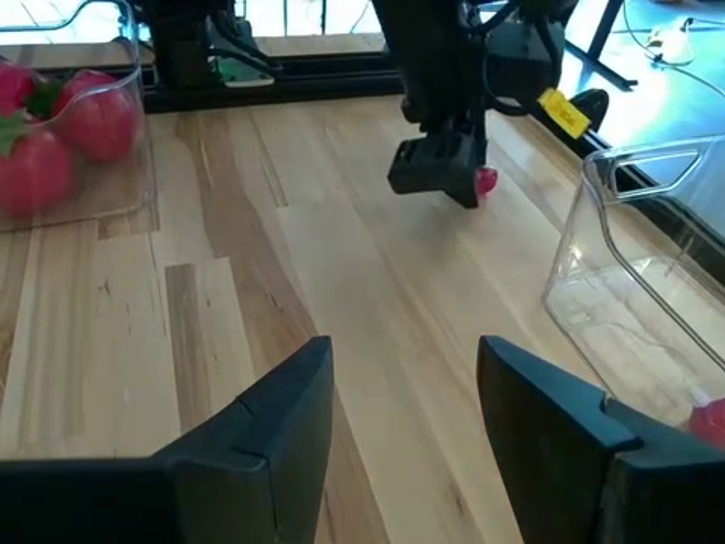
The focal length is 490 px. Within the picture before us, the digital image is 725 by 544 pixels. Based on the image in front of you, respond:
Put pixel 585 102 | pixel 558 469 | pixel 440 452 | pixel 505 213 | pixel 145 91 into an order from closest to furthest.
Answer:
pixel 558 469
pixel 440 452
pixel 505 213
pixel 145 91
pixel 585 102

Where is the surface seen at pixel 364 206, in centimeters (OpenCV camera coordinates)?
(0.2, -5.5, 41.2)

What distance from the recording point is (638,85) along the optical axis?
2.840 metres

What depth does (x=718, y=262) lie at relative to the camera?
38.1 centimetres

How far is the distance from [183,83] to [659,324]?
474 mm

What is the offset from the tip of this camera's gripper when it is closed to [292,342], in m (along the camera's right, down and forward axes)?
(-0.056, 0.025, 0.199)

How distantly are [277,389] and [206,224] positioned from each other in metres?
0.324

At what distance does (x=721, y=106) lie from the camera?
274.5 centimetres

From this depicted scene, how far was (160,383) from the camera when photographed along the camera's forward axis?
28.0 centimetres

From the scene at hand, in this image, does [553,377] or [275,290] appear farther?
[275,290]

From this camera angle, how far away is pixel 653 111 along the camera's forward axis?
261.5cm

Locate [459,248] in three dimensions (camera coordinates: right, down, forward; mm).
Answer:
(77, -18, 385)

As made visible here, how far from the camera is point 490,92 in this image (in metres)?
0.335

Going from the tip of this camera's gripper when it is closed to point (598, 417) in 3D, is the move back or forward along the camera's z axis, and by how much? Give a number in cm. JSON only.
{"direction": "back", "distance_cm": 4.1}

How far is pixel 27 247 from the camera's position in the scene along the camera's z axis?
34.4 centimetres

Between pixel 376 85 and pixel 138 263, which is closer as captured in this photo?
pixel 138 263

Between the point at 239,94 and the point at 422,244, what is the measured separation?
265mm

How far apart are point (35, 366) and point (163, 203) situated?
0.520ft

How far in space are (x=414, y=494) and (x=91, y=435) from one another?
0.171 m

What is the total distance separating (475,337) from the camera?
1.065 ft

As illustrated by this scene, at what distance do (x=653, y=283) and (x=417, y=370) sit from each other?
0.695 feet

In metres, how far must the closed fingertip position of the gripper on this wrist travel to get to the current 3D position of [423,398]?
0.190

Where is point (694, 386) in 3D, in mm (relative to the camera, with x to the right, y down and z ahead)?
(216, 74, 313)

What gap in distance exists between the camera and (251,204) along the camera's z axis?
40.0 cm

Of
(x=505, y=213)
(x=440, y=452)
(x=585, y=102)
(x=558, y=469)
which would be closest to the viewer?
(x=558, y=469)

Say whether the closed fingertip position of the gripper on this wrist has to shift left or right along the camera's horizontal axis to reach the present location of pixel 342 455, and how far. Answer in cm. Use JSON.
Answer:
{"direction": "left", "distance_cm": 2.3}

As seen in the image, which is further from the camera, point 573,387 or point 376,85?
point 376,85
